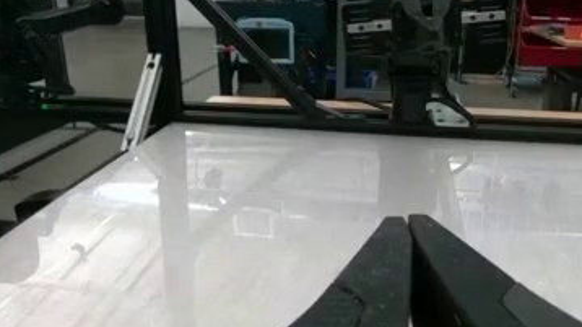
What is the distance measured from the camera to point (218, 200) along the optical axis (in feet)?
1.763

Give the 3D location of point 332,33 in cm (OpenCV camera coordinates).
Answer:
(22.2, -67.8, 270.3)

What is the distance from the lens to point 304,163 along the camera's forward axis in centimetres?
62.7

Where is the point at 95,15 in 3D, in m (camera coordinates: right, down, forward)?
(-0.250, -0.192, 0.700)

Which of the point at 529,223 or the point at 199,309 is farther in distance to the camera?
the point at 529,223

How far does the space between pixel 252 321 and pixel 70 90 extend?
619 mm

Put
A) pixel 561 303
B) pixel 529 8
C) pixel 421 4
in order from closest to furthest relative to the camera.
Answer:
1. pixel 561 303
2. pixel 421 4
3. pixel 529 8

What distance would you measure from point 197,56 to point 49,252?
3.721 metres

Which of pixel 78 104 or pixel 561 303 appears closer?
pixel 561 303

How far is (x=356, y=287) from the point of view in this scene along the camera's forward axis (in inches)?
2.83

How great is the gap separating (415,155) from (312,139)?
14.2 centimetres

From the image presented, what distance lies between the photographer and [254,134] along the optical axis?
72.3 cm

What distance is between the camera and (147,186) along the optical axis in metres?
0.574

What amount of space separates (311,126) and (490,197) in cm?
29.4

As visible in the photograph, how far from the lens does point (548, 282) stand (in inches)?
15.38

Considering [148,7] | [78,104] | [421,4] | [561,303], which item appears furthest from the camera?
[78,104]

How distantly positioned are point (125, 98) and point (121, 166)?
25.5 cm

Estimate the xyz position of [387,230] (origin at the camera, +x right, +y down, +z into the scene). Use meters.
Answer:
(0.018, 0.012, 0.095)

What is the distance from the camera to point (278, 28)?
8.539 feet

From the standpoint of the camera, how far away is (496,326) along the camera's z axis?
2.34 inches

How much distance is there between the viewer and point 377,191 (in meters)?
0.551

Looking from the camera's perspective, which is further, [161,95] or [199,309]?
[161,95]

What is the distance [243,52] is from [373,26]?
0.234 meters
